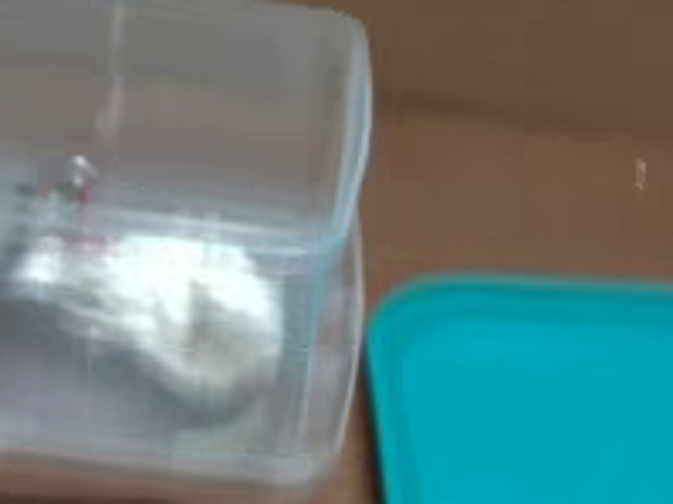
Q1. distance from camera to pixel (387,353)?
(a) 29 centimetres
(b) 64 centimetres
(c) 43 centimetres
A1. c

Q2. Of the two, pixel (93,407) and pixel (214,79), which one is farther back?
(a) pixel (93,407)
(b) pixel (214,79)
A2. b

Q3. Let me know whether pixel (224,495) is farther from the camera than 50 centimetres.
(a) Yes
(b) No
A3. b

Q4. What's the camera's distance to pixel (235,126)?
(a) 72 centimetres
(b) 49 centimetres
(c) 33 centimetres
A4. b

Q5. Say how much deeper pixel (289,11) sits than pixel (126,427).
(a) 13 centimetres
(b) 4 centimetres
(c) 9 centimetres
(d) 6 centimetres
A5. c

